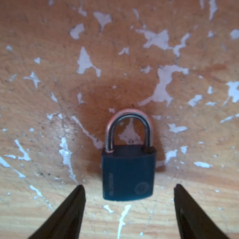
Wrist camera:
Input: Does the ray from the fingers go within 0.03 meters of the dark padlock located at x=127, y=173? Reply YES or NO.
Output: YES
